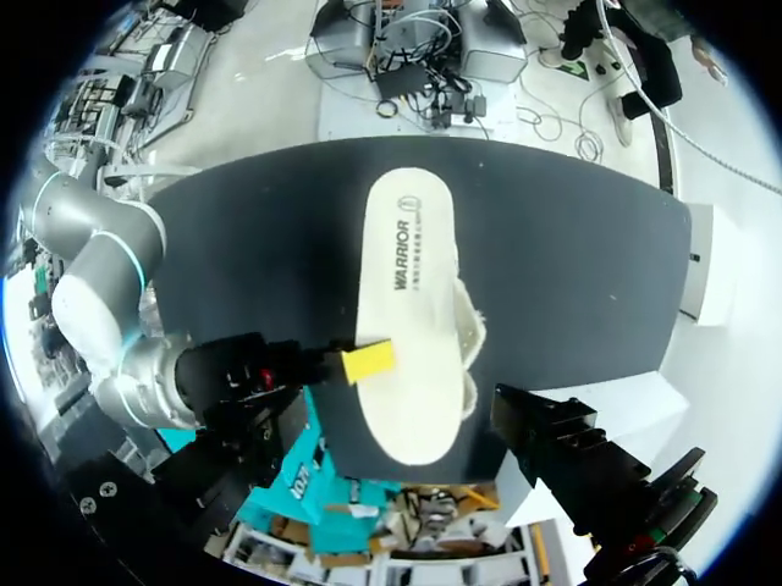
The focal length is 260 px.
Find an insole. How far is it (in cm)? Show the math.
Pixel: (409, 294)
Opposite edges: (359, 318), (455, 315)
Size in pixels = √((455 − 359)² + (318 − 315)²) = 96 px
Physical size ≈ 7.1 cm
Distance = focal length × physical size ÷ size in pixels = 260 × 7.1 ÷ 96 = 19.2 cm
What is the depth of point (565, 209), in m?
0.29
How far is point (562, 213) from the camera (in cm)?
29.4
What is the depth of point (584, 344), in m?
0.35
